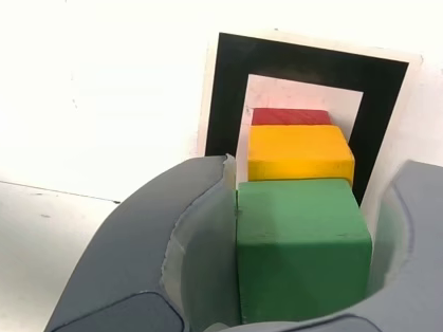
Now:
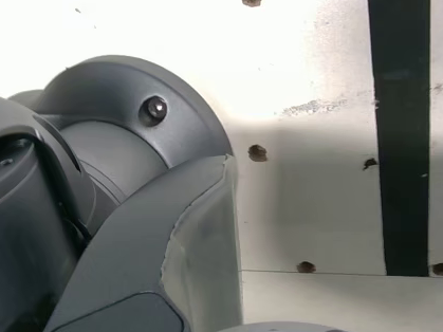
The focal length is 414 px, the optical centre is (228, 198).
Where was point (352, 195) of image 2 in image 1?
out of view
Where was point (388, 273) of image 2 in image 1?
out of view
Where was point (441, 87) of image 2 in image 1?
out of view
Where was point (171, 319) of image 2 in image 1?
on the gripper
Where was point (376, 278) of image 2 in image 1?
out of view
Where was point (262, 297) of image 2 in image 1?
out of view
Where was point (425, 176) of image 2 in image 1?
out of view
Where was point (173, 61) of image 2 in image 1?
out of view
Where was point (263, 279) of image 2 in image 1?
out of view
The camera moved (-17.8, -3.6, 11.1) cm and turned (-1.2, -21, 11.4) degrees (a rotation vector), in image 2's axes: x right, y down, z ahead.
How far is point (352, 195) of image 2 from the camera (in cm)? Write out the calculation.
Same point in image 1: out of view, so can't triangulate
Depth: about 18.9 cm
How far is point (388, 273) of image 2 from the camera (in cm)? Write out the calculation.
Same point in image 1: out of view, so can't triangulate
Depth: about 20.8 cm
